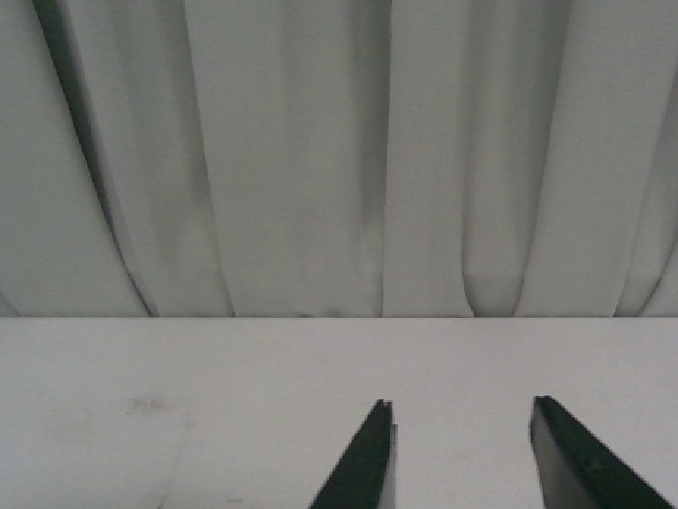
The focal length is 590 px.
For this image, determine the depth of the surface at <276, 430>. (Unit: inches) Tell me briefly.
Depth: 17.7 inches.
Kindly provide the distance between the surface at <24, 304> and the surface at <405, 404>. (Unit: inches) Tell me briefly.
I get 15.3 inches.
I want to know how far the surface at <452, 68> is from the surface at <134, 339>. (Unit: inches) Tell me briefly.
I get 14.9 inches.
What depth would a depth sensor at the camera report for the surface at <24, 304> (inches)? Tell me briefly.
About 23.4 inches from the camera.
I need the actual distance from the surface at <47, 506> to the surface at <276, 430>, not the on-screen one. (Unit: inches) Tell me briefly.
Roughly 6.3 inches.
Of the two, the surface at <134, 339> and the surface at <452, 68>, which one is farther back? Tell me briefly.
Probably the surface at <134, 339>.
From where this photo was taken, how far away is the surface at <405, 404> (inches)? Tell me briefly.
Approximately 18.2 inches.
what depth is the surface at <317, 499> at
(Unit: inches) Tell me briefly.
Estimated at 2.9 inches.
